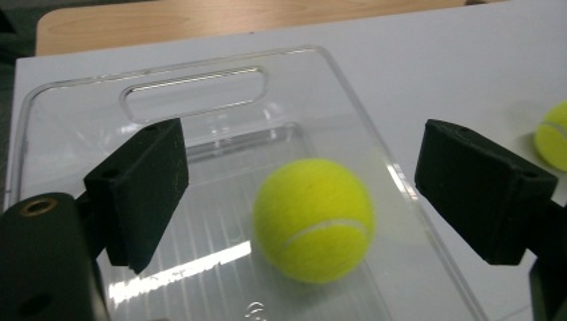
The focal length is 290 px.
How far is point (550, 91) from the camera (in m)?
0.30
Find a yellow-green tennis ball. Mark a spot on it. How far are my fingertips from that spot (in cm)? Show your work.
Where the fingertips would meet: pixel (296, 147), depth ≈ 10.8 cm
Yellow-green tennis ball: pixel (551, 130), depth ≈ 23.3 cm
Forward = object depth - fingertip depth = 23.3 - 10.8 = 12.5 cm
Right of the fingertips ≈ 21.2 cm
Down from the fingertips ≈ -2.0 cm
Distance = sqrt(forward^2 + right^2 + down^2) = sqrt(12.5^2 + 21.2^2 + (-2.0)^2) = 24.7 cm
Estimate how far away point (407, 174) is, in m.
0.23
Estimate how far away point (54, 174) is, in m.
0.20
